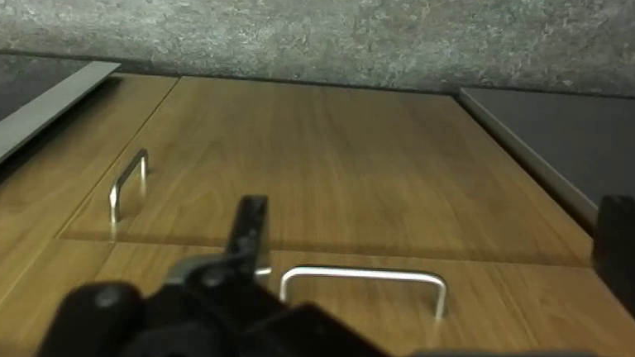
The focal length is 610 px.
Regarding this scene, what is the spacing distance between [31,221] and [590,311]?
425mm

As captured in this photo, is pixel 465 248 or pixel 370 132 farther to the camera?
pixel 370 132

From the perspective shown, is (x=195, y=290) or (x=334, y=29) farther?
(x=334, y=29)

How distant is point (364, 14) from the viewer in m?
1.07

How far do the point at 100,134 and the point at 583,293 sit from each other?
51.2cm

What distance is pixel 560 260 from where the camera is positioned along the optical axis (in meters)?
0.51

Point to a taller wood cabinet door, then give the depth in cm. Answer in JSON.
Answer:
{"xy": [307, 165], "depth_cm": 65.4}

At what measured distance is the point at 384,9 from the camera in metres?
1.06

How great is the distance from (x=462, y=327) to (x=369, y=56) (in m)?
0.76

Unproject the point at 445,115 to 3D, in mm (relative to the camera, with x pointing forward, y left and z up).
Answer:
(897, -189, 94)

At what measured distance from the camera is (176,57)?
42.42 inches

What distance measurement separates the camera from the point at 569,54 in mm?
1109

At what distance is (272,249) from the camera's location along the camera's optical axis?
1.571 ft

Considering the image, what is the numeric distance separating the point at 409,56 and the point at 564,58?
0.939 feet

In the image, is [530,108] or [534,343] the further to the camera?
[530,108]

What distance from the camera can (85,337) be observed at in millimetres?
99

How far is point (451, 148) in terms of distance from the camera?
75.6 centimetres

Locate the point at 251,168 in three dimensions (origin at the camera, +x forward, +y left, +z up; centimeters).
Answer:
(62.5, 6.8, 1.0)
